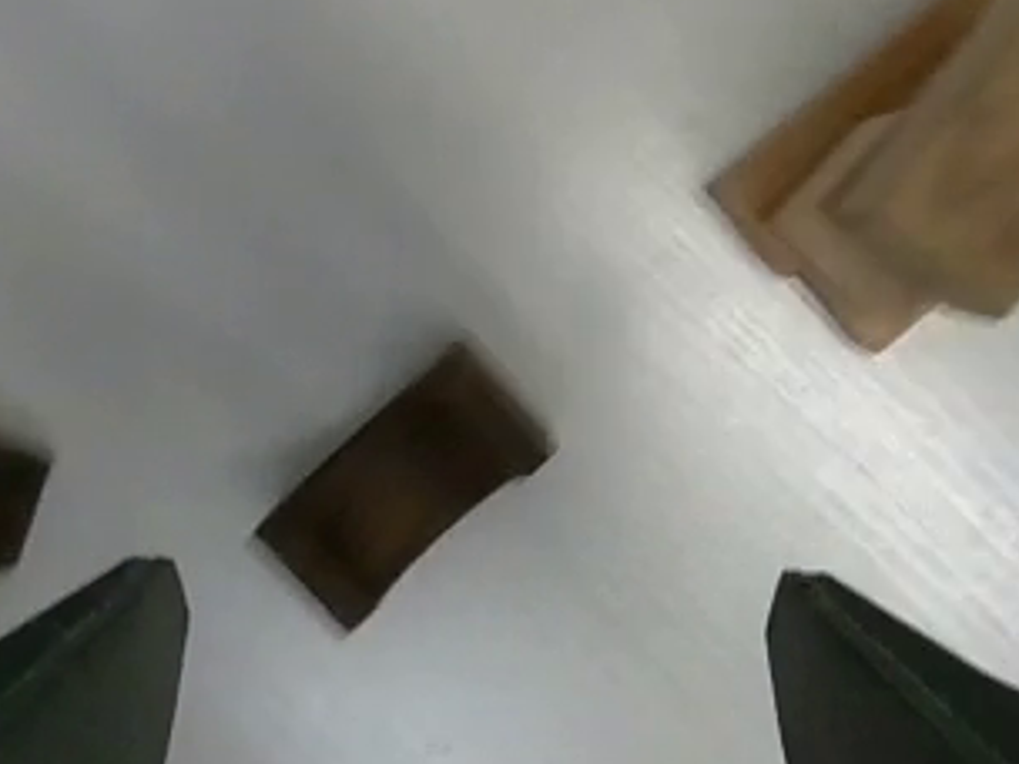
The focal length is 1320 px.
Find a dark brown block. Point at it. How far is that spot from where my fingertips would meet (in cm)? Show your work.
Where the fingertips would meet: at (465, 603), depth: about 14.9 cm
Dark brown block: at (454, 437), depth: about 27.3 cm
Ahead = object depth - fingertip depth = 27.3 - 14.9 = 12.4 cm
Right of the fingertips: about -0.5 cm
Down from the fingertips: about -1.6 cm
Total distance = sqrt(ahead^2 + right^2 + down^2) = sqrt(12.4^2 + (-0.5)^2 + (-1.6)^2) = 12.5 cm
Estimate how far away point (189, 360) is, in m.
0.294
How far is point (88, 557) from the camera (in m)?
0.302
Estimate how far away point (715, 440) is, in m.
0.294
